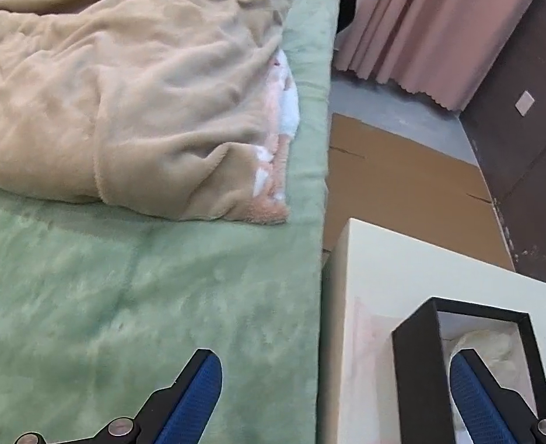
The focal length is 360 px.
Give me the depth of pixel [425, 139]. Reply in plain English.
138.4 cm, roughly.
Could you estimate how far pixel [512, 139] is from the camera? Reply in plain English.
It's about 116.7 cm away.
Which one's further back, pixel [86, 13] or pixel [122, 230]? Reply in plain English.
Pixel [86, 13] lies farther out.
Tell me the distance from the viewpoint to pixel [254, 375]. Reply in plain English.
The depth is 22.1 cm.
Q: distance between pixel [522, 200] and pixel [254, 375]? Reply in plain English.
They're about 121.4 cm apart.
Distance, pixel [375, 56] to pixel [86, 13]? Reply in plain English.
Close to 132.8 cm.
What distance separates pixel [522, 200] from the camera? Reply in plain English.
Maybe 103.6 cm.
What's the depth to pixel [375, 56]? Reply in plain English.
The depth is 141.7 cm.
